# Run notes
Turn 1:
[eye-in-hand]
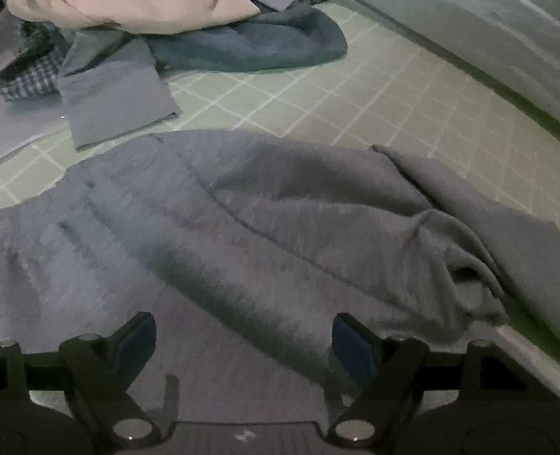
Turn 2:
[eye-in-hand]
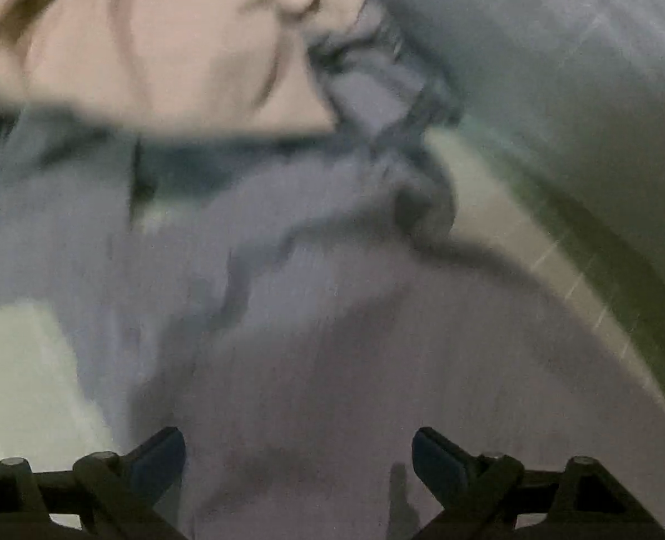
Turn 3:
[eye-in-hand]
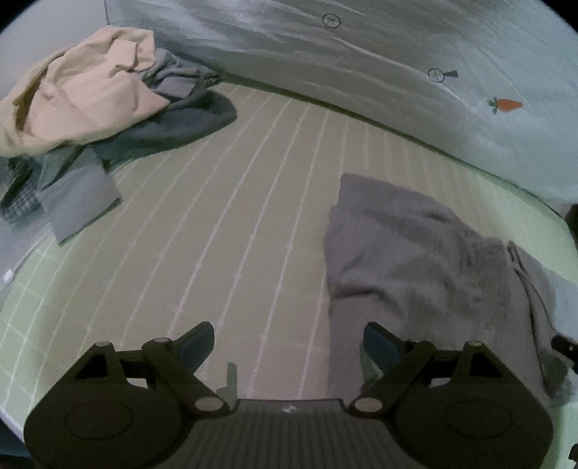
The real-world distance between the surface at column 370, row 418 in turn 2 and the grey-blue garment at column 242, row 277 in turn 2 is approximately 88 mm.
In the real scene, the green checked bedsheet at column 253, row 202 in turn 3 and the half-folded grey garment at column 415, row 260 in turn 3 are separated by 184 mm, point to point.
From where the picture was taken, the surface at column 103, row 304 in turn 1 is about 192 mm away.
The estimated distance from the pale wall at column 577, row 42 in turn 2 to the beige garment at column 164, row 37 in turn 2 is 301 mm.
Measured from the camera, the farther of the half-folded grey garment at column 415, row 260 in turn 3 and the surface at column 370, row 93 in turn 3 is the surface at column 370, row 93 in turn 3.
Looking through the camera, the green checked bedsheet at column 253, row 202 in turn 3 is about 288 mm away.
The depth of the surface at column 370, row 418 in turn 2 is 166 mm.
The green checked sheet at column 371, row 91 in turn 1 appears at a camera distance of 366 mm.
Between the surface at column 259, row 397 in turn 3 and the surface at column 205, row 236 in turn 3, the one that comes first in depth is the surface at column 259, row 397 in turn 3.
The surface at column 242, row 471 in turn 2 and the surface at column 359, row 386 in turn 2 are 63 mm apart.
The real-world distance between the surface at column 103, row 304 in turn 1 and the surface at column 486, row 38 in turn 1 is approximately 498 mm.
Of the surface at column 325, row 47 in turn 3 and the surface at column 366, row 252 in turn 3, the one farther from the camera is the surface at column 325, row 47 in turn 3.
